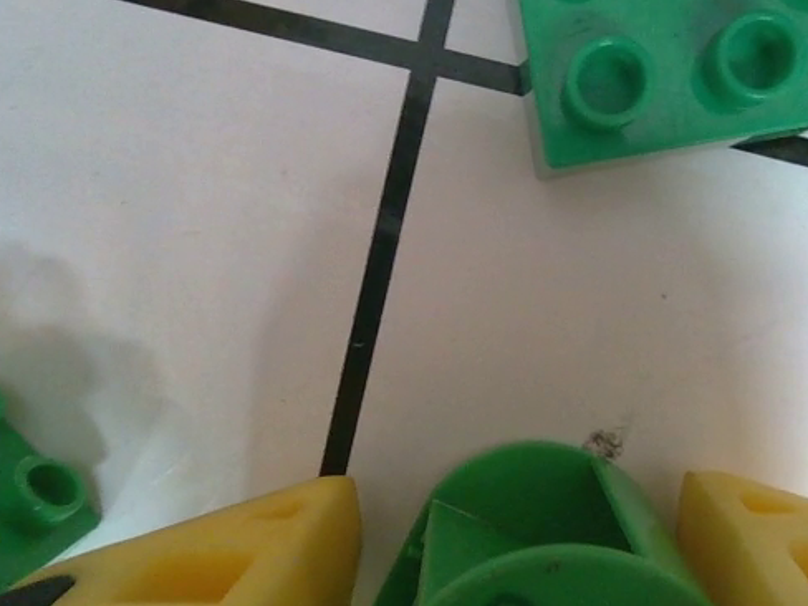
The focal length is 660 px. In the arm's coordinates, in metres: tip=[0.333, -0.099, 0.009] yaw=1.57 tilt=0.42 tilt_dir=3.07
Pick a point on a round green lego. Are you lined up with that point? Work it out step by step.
Round green lego: at (547, 588)
Going straight down, the gripper lands at: (511, 507)
Error right in the image ≈ 0.002 m
Error up in the image ≈ 0.005 m, ignoring height (the point only appears below the landing spot because of the viewpoint)
Image right, in the arm's axes = (cos(yaw), sin(yaw)) = (cos(1.57), sin(1.57)) = (0.001, 1.000)
Image up, in the arm's axes = (-sin(yaw), cos(yaw)) = (-1.000, 0.001)
Move = error right * image right + error up * image up = 0.002 * (0.001, 1.000) + 0.005 * (-1.000, 0.001) = (-0.005, 0.002) m
New position = tip + move = (0.333, -0.099) + (-0.005, 0.002) = (0.328, -0.097) m
Distance to move = sqrt((-0.005)^2 + 0.002^2) = 0.005 m
Lined up (within 0.02 m)? 0.005 < 0.02, so yes
